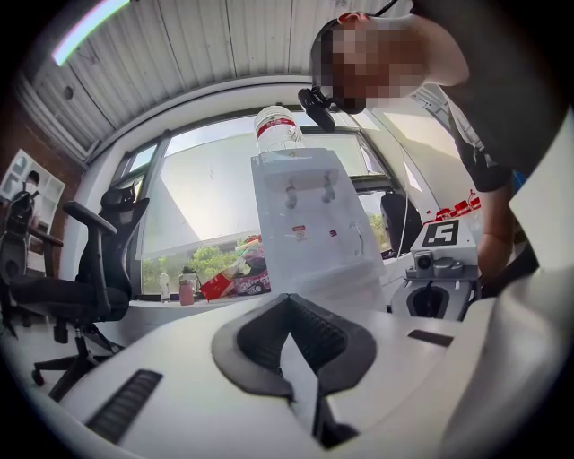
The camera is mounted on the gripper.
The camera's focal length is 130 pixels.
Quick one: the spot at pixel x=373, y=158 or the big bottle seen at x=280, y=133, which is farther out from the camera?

The spot at pixel x=373, y=158

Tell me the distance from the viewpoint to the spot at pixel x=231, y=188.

1097 millimetres

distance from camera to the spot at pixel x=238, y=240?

961 millimetres

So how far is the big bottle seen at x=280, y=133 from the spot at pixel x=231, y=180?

778 millimetres

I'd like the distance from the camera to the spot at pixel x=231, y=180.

1124 millimetres

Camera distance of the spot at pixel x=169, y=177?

1156 millimetres

